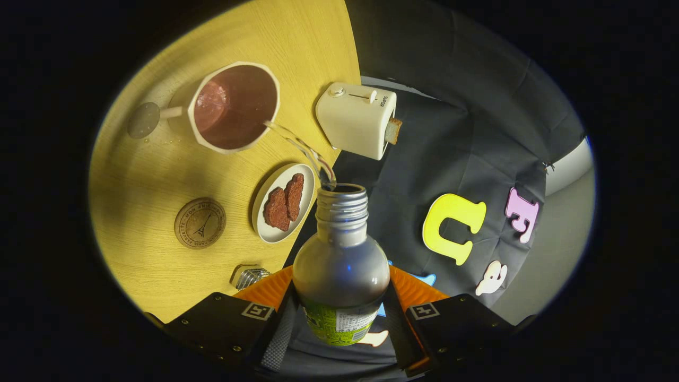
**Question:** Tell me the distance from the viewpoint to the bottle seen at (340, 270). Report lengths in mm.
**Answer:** about 87 mm

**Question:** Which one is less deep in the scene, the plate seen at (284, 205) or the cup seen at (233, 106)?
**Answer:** the cup

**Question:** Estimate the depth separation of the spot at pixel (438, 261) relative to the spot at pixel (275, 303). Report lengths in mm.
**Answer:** about 538 mm

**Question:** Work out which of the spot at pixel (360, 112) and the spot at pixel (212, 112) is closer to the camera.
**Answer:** the spot at pixel (212, 112)

